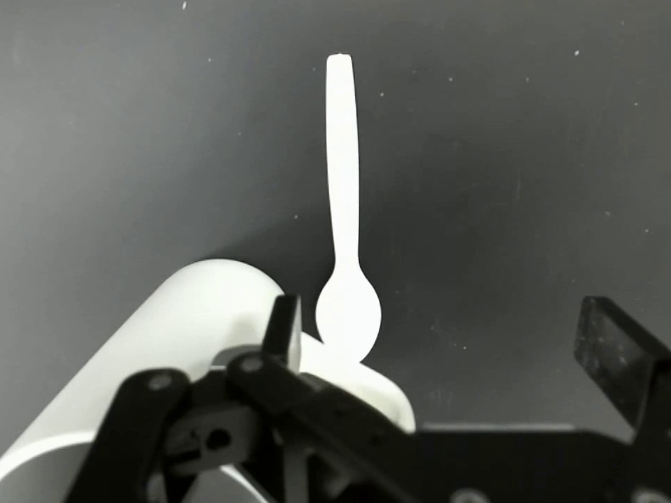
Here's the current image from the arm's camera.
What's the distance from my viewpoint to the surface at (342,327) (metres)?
0.252 m
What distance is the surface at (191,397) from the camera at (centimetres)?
11.0 cm
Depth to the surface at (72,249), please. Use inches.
9.5 in
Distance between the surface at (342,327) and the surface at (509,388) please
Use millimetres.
98 mm
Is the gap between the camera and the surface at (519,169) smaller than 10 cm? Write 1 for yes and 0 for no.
0
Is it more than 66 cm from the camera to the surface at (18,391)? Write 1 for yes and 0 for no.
0
